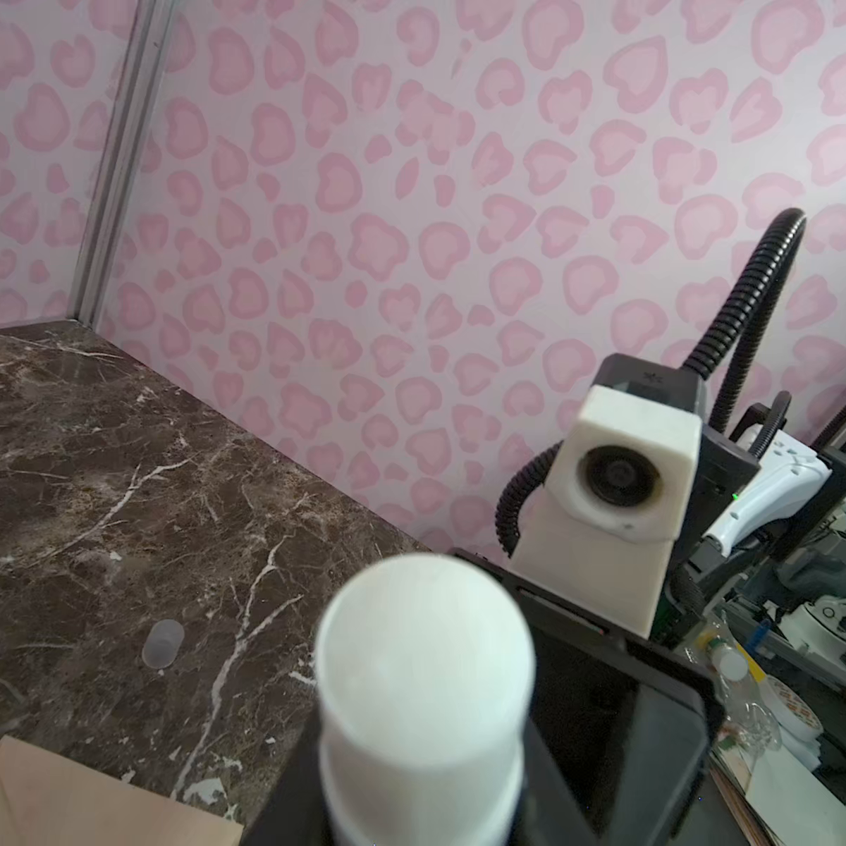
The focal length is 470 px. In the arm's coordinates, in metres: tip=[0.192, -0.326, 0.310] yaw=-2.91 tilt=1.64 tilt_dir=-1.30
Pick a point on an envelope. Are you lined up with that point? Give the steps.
Envelope: pixel (32, 800)
Spot straight below the gripper: below the image
Gap right in the image ≈ -0.097 m
Gap up in the image ≈ 0.114 m
Image right, in the arm's axes = (cos(yaw), sin(yaw)) = (cos(-2.91), sin(-2.91)) = (-0.973, -0.230)
Image up, in the arm's axes = (-sin(yaw), cos(yaw)) = (0.230, -0.973)
Move = gap right × image right + gap up × image up = -0.097 × (-0.973, -0.230) + 0.114 × (0.230, -0.973) = (0.121, -0.089) m
Target = tip + move = (0.192, -0.326) + (0.121, -0.089) = (0.313, -0.415) m
Length of the move = √(0.121² + (-0.089)²) = 0.150 m
Lined up (within 0.02 m)? 0.150 ≥ 0.02, so no
